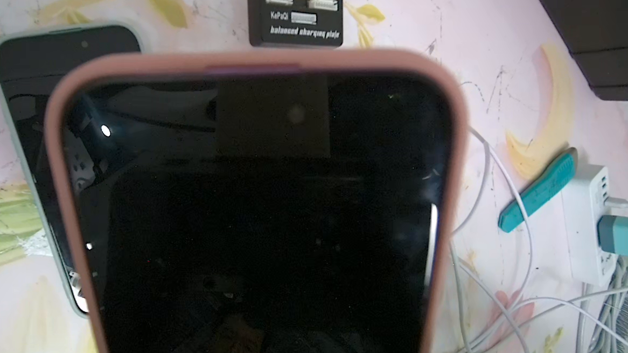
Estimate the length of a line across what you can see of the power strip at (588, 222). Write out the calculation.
Physical span ≈ 16.5 cm
Opposite edges: (582, 164), (595, 288)
Apparent span = √((595 - 582)² + (288 - 164)²) = 125 px
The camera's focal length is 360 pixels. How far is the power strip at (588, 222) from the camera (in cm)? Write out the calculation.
Distance = focal length × physical span / apparent span = 360 × 16.5 / 125 = 47.5 cm
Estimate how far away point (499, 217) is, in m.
0.405
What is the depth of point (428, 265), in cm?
7.4
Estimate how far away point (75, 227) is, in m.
0.072
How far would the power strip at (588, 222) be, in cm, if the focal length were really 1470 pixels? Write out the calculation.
Distance = focal length × physical span / apparent span = 1470 × 16.5 / 125 = 194.0 cm
